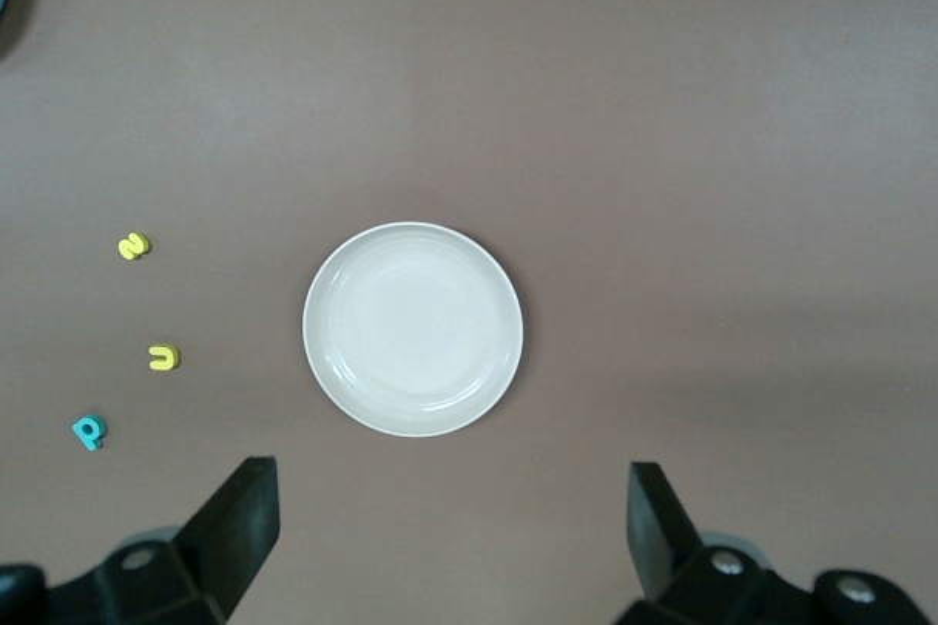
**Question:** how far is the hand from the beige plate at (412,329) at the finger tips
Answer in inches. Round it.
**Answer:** roughly 16 in

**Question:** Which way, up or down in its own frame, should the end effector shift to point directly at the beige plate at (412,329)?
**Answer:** down

